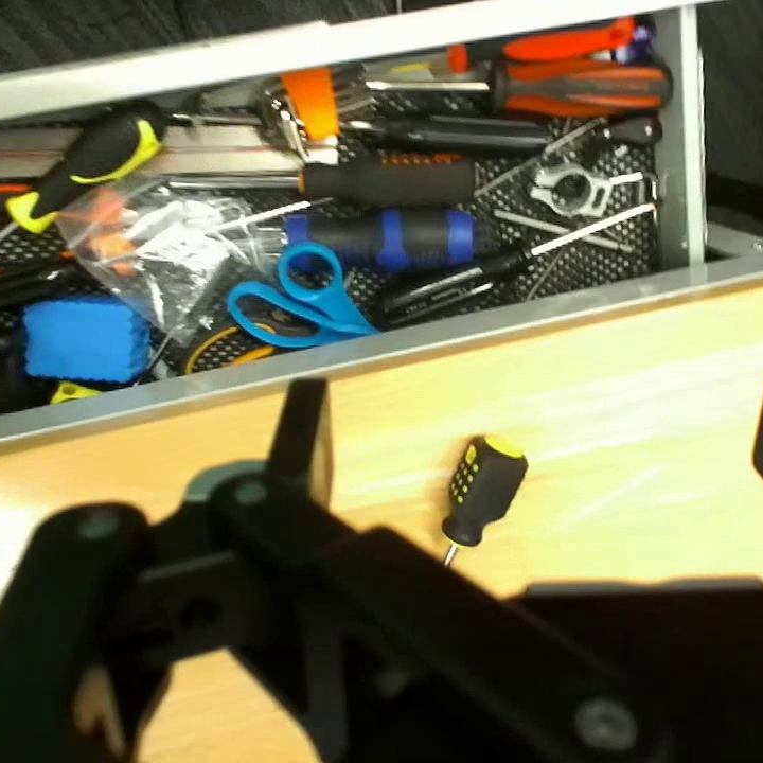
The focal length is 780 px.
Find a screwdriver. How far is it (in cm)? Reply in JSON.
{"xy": [485, 490], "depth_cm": 40.9}
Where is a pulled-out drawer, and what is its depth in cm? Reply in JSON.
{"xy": [689, 149], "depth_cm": 48.2}
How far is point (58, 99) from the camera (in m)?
0.403
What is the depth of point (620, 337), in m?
0.419
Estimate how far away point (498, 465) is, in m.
0.403
